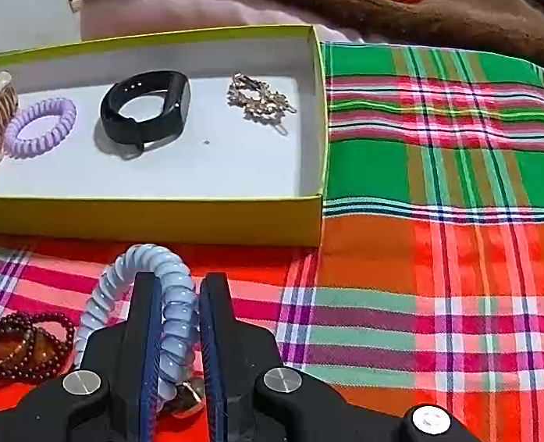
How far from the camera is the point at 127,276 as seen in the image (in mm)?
136

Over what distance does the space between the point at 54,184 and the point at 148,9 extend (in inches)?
11.24

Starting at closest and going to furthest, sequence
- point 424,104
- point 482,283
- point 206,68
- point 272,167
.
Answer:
point 482,283
point 272,167
point 424,104
point 206,68

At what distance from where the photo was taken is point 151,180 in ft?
0.819

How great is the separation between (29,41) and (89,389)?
120.5cm

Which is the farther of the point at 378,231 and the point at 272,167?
the point at 272,167

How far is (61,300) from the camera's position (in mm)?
204

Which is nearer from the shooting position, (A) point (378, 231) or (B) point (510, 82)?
(A) point (378, 231)

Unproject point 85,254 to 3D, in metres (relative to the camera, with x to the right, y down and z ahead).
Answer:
(-0.089, 0.017, 0.220)

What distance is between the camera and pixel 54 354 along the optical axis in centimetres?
18.2

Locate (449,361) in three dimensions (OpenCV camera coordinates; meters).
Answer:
(0.071, 0.055, 0.174)

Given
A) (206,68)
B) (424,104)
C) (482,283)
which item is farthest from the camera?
(206,68)

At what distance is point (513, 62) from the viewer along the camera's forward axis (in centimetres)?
30.4

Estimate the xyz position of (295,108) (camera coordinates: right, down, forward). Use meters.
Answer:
(0.015, -0.066, 0.281)

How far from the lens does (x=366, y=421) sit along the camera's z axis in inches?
3.19

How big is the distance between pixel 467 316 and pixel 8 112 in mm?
301

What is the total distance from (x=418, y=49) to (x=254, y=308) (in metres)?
0.227

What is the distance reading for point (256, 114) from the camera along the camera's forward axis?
278 millimetres

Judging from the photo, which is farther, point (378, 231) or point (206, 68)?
point (206, 68)

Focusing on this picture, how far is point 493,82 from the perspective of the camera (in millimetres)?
287

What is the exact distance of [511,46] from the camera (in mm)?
367

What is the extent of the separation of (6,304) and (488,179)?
0.249 meters

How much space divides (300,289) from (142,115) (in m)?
0.158
